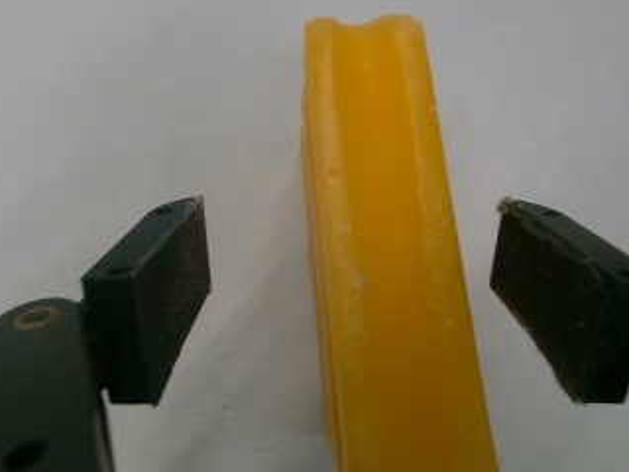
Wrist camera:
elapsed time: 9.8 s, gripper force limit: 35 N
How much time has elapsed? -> The elapsed time is 9.8 s.
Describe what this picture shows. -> A long yellow-orange bar with a grooved top stands between the two dark jaws of a gripper, over a plain pale surface.
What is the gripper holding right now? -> Nothing; its jaws are open.
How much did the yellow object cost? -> The photo can't tell me what it cost.
Depth reading at the surface at (268, 193)? In meters, please. No need to be exact. Format: JSON -> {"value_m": 0.16}
Estimate, in the real 3D scene, the distance from the surface at (529, 130) to the surface at (309, 270). In meters, please. No need to be exact. Format: JSON -> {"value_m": 0.11}
What depth would a depth sensor at the camera report for the yellow block near (388, 256)? In meters, please. No need to be exact. Format: JSON -> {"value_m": 0.09}
